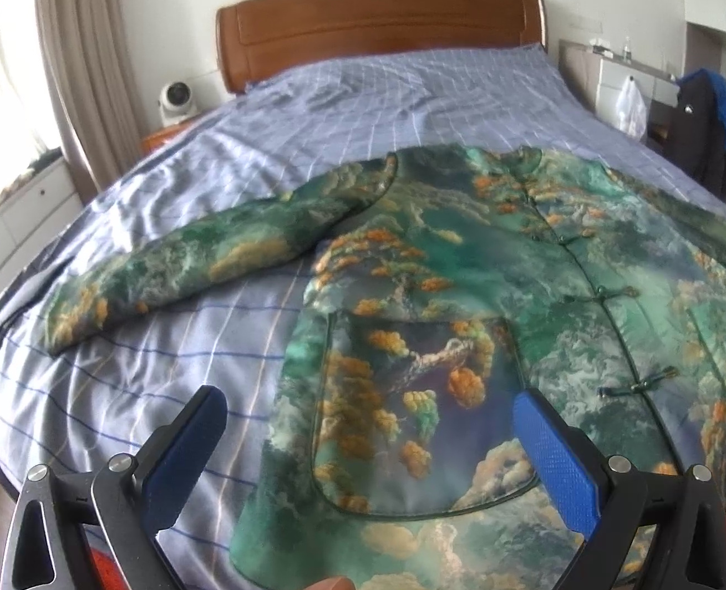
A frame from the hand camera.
(1) Say the depth of the surface at (250, 422).
Solution: 9.4 inches.
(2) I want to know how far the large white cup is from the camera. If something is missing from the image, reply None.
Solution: None
(3) I want to know how far the white bag is from the camera. If something is missing from the image, reply None.
Solution: 47.6 inches.
(4) Camera-to-surface at (301, 499) range?
Solution: 6.6 inches.
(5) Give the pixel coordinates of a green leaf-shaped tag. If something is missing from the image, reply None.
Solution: None
(6) What distance separates the wooden headboard at (380, 14) from the camera? If something is missing from the image, reply None.
Solution: 54.2 inches.
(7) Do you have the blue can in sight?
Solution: Nope.
